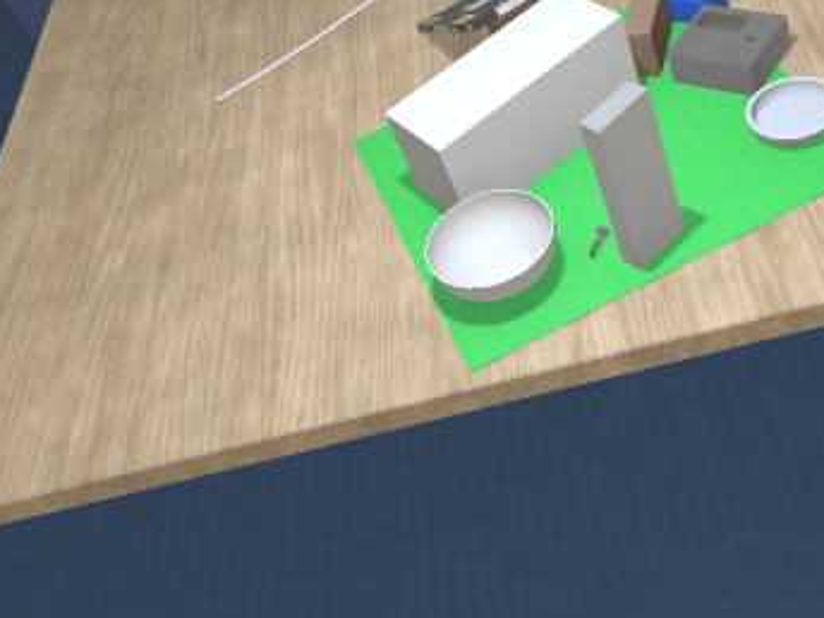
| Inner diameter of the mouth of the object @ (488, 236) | 107 millimetres |
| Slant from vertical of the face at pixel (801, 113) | 90° |
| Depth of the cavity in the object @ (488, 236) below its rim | 41 millimetres |
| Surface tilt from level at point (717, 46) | 1° |
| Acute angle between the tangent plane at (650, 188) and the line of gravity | 0° |
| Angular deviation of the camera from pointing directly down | 46° |
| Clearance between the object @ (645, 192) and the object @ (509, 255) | 47 millimetres |
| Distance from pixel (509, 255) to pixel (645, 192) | 146 millimetres |
